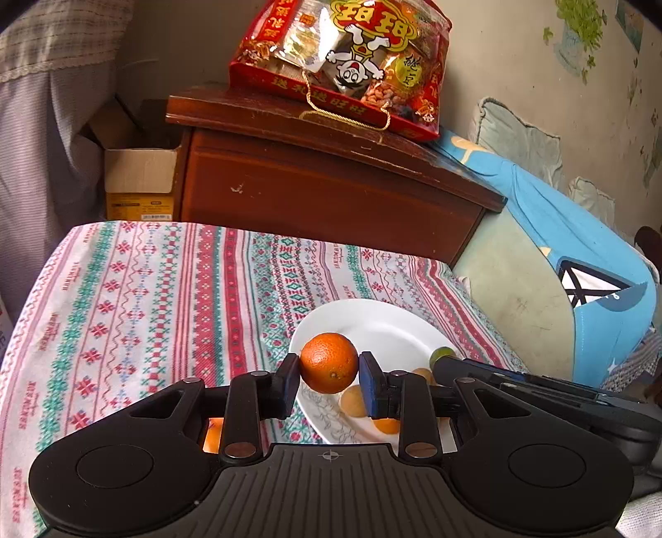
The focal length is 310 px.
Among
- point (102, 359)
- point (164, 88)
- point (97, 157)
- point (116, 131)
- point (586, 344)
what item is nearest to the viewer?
point (102, 359)

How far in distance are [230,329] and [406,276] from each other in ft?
0.90

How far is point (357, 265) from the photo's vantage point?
419mm

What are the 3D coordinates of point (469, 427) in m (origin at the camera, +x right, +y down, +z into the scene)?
(0.036, 0.038, 0.070)

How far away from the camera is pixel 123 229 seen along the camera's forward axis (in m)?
0.29

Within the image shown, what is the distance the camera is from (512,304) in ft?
1.36

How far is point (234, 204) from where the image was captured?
1.132 feet

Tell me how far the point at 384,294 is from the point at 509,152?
1.748 ft

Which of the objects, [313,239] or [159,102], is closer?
[313,239]

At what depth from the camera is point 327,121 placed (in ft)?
1.14

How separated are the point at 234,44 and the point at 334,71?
11.53 inches

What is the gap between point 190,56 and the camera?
1.612 ft

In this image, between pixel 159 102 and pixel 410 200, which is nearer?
pixel 410 200

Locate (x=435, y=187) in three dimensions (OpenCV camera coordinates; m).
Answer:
(0.144, -0.136, 0.398)

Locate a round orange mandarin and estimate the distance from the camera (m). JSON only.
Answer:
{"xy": [329, 368], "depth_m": 0.141}

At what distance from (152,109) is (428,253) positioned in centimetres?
67.4

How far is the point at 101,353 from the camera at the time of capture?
0.632ft

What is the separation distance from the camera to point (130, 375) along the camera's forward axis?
0.19 meters
